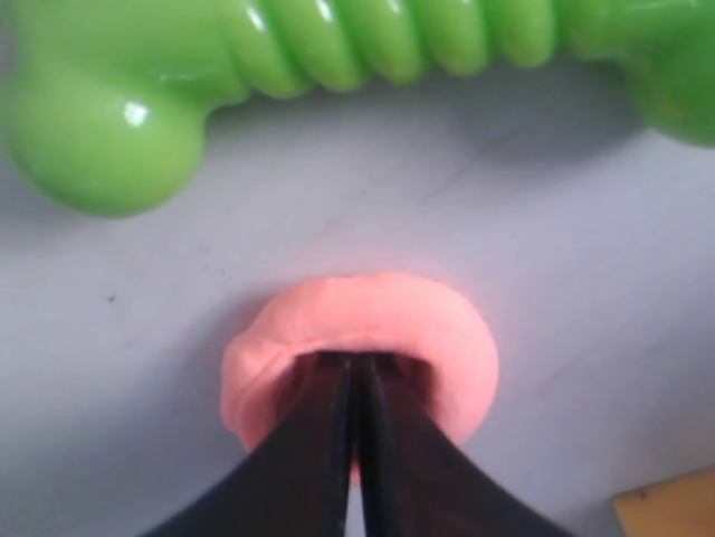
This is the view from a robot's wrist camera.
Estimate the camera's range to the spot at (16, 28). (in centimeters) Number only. 7.5
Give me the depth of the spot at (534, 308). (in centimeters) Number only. 12.0
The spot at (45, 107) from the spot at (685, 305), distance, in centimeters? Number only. 12.7
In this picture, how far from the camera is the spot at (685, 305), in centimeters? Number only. 12.0
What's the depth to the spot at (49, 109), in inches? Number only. 3.0
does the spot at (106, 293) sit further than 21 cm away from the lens Nope
